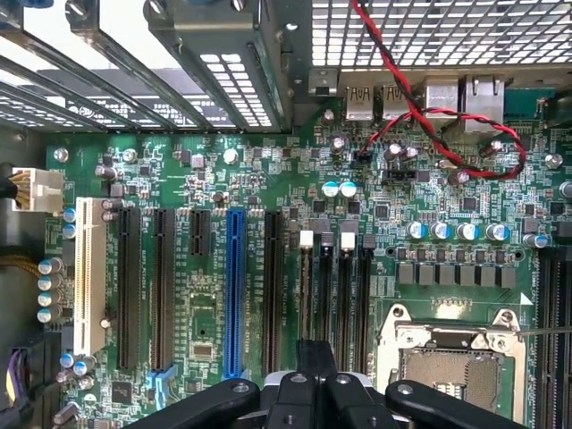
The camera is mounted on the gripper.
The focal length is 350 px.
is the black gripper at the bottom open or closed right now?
It looks closed, with its fingers together in the middle.

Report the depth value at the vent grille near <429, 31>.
123 millimetres.

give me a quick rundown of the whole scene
The camera is looking at a green motherboard inside a metal computer case. Long expansion slots, including a blue one and a cream one, run across the left and middle, with a CPU socket at lower right. A red and black wire hangs over the upper right, and a black gripper reaches in from the bottom.

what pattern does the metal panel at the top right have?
It has a grid of small openings with light coming through.

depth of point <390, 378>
189 millimetres.

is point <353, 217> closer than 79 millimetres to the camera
No.

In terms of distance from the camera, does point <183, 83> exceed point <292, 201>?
No.

